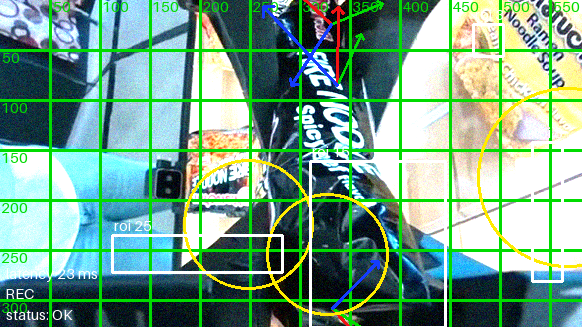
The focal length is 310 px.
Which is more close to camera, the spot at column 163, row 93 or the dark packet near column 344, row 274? The dark packet near column 344, row 274
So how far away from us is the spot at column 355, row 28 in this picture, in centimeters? Roughly 10.1 centimeters
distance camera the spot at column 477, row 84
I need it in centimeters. Roughly 27.1 centimeters
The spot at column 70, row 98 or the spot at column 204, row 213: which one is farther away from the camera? The spot at column 70, row 98
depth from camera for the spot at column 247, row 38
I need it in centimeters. Roughly 8.8 centimeters
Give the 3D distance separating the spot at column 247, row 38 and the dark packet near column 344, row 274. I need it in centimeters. Roughly 6.7 centimeters
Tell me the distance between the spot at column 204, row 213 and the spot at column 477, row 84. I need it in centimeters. Roughly 36.7 centimeters
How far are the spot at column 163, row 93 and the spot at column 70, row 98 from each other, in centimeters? Roughly 84.3 centimeters
